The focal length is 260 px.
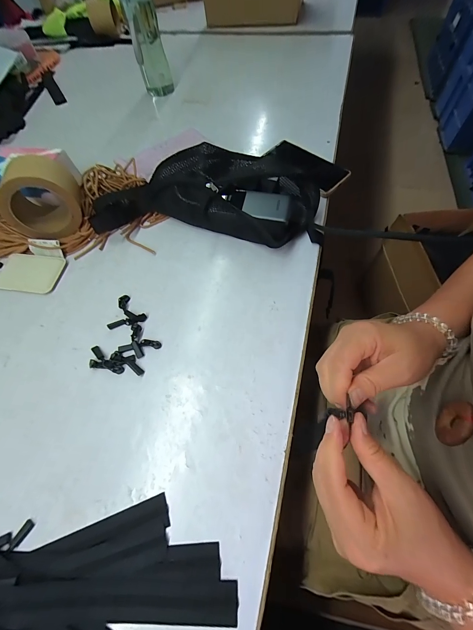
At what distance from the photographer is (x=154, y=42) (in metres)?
0.567

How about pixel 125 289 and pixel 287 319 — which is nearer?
pixel 287 319

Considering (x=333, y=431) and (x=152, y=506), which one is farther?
(x=152, y=506)

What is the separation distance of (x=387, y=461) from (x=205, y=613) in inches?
8.50

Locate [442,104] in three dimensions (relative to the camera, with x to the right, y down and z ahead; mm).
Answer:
(1447, -1479, 1768)

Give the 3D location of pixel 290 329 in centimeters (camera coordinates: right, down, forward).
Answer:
(7.4, 1.9, 35.9)

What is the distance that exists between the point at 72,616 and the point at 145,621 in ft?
0.214

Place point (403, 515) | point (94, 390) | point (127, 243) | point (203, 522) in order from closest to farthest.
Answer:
point (403, 515)
point (203, 522)
point (94, 390)
point (127, 243)

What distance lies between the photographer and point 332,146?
4.646 feet

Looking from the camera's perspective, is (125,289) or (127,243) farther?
(127,243)

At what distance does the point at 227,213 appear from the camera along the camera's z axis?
1.289 feet

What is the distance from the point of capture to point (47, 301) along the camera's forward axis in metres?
0.402

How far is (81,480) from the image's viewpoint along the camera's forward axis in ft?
0.975

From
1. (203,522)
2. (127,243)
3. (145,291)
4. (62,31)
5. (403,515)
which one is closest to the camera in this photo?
(403,515)

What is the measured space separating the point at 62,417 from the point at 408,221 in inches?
42.43

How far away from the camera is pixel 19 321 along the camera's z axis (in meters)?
0.390

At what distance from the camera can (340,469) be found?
0.186m

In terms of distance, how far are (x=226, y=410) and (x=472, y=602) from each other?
0.762 feet

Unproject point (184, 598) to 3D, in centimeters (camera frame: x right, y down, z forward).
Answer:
(-4.8, 25.9, 24.7)

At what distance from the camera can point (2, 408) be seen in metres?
0.339

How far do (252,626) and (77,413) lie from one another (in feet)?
0.899

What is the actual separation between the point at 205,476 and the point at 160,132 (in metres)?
0.790

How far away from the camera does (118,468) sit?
30.0 cm
